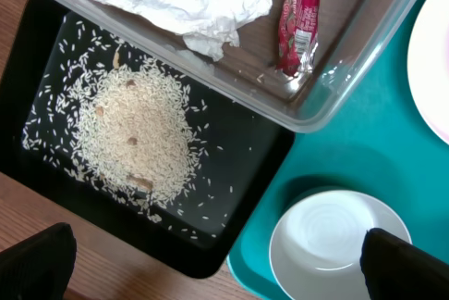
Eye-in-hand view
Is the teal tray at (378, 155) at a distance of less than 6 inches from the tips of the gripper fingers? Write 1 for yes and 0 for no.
0
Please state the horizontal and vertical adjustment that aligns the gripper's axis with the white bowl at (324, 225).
4.1 inches right and 5.8 inches down
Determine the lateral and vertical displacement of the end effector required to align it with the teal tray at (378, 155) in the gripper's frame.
6.0 inches right and 3.0 inches down
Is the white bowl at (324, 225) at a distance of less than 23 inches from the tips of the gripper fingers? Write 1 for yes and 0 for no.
1
